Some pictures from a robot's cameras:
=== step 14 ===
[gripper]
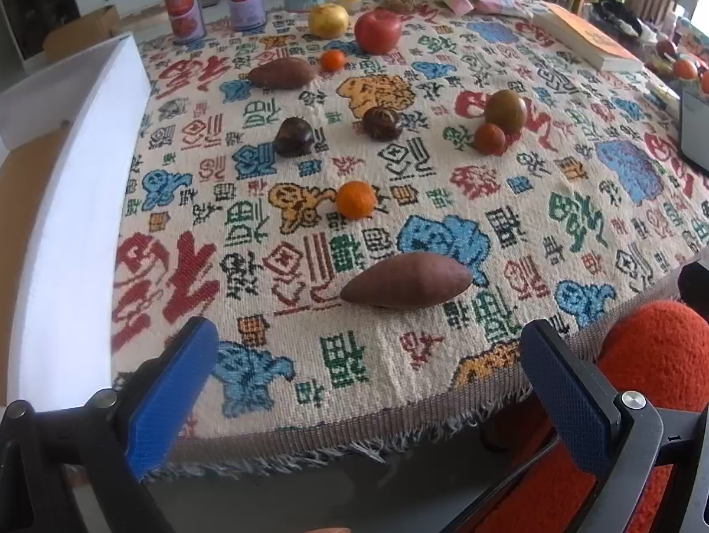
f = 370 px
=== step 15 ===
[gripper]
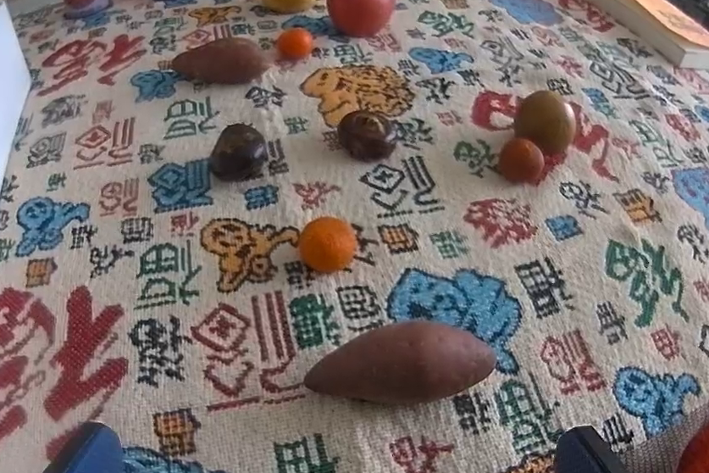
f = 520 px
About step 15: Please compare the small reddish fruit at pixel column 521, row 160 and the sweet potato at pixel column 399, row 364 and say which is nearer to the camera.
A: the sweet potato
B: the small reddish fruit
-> A
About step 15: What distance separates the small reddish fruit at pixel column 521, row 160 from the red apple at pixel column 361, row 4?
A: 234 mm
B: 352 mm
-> A
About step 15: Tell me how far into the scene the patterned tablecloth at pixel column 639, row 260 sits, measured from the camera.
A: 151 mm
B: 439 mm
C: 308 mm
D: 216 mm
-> C
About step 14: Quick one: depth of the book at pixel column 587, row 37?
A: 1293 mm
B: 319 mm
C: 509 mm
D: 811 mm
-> C
